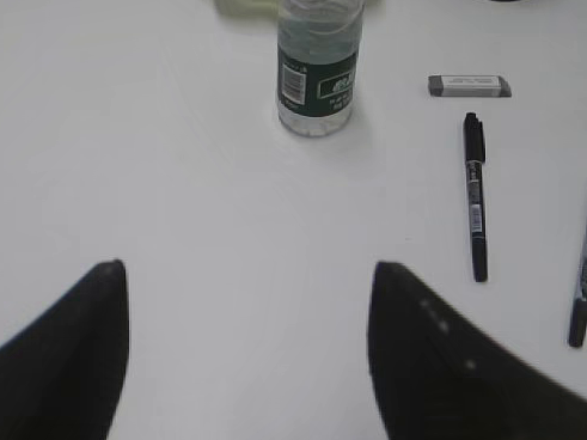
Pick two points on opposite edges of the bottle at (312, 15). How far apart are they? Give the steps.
True size ≈ 5.4 cm
Opposite edges: (278, 12), (361, 21)
Apparent size = sqrt((361 - 278)^2 + (21 - 12)^2) = 83 px
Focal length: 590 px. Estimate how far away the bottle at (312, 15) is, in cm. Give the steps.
Distance from the camera = focal length * true size / apparent size = 590 * 5.4 / 83 = 38.4 cm
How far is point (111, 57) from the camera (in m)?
0.533
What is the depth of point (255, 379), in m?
0.339
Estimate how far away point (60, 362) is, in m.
0.082
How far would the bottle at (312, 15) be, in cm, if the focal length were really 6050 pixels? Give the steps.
Distance from the camera = focal length * true size / apparent size = 6050 * 5.4 / 83 = 393.6 cm
